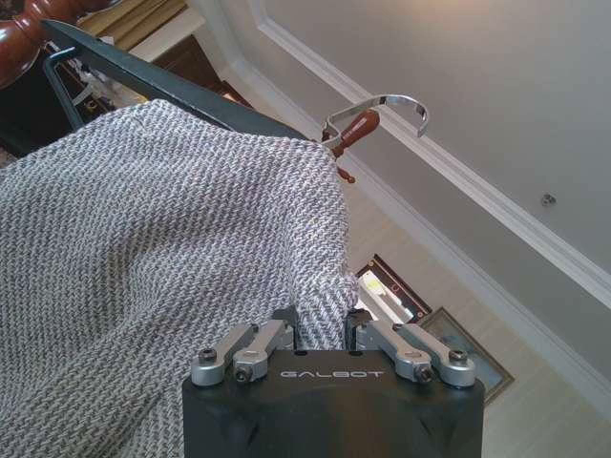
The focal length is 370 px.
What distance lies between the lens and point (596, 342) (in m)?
2.70

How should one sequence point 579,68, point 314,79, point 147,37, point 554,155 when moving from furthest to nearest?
point 147,37 > point 314,79 > point 554,155 > point 579,68

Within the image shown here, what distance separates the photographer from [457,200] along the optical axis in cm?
296.7

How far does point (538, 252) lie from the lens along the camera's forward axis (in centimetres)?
251.9

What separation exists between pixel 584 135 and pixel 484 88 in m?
0.58

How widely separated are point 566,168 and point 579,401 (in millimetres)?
2099

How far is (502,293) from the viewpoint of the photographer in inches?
132.96

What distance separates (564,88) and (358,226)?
7.790 feet

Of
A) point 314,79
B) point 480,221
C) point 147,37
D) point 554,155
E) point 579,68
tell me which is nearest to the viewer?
point 579,68

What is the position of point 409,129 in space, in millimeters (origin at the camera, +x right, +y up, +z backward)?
(883, 844, -3061)

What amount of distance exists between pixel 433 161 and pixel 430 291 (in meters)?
1.29

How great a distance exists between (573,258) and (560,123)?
1033 mm

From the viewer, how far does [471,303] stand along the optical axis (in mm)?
3420

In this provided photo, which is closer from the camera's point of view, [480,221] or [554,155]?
[554,155]

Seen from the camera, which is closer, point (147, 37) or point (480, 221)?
point (480, 221)

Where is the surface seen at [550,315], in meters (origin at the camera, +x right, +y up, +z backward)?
(2.007, -0.674, -2.988)

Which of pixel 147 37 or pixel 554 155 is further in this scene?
pixel 147 37

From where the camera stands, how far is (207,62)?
4889mm

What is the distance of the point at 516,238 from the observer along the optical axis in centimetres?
263.7

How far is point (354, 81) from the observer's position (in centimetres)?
332.2

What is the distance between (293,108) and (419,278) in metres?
2.65

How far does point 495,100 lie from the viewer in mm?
2119

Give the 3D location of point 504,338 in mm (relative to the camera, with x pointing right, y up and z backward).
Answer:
(1779, -932, -3251)
